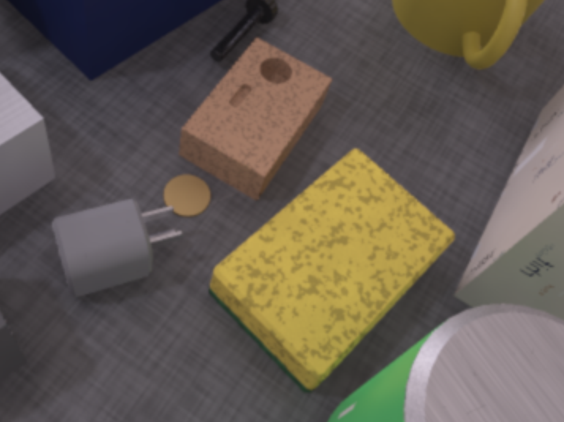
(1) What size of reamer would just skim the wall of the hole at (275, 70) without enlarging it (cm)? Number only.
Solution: 1.7
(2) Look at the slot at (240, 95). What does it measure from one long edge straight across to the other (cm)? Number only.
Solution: 0.6
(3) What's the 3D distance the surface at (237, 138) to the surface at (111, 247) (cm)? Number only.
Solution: 8.4
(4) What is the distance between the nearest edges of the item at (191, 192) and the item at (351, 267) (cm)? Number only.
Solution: 3.0
